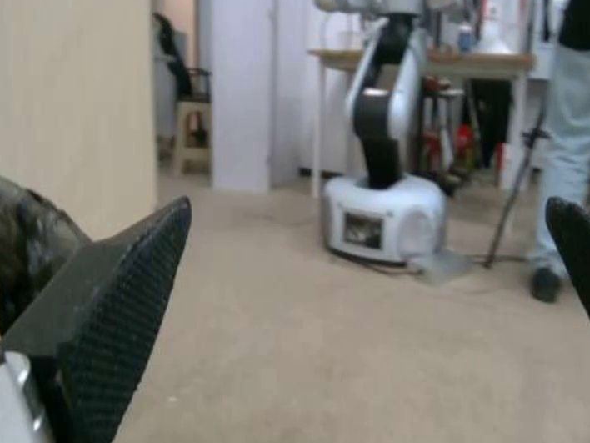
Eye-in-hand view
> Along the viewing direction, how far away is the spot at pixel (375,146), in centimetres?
141.8
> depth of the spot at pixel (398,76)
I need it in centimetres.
147.4
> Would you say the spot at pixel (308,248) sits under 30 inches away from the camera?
nope
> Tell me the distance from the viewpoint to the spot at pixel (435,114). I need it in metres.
2.543
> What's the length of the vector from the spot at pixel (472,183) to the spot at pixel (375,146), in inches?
56.8
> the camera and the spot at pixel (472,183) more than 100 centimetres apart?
yep
